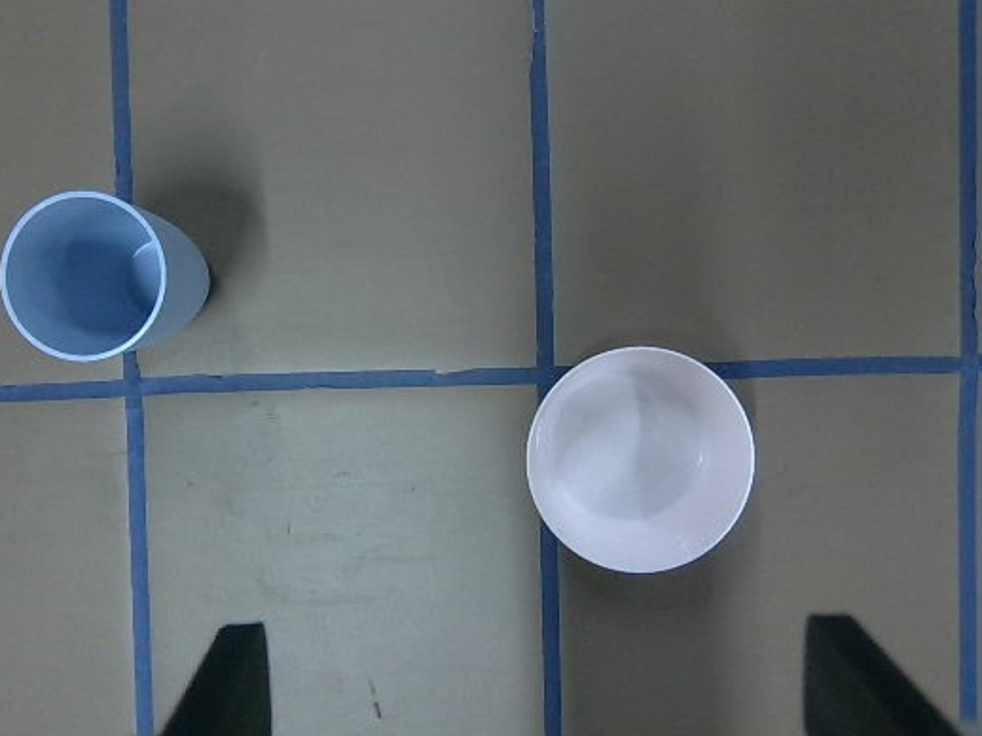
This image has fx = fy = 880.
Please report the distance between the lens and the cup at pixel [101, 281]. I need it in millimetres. approximately 492 millimetres
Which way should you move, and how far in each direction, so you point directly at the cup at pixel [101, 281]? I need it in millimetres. left: 217 millimetres; up: 43 millimetres
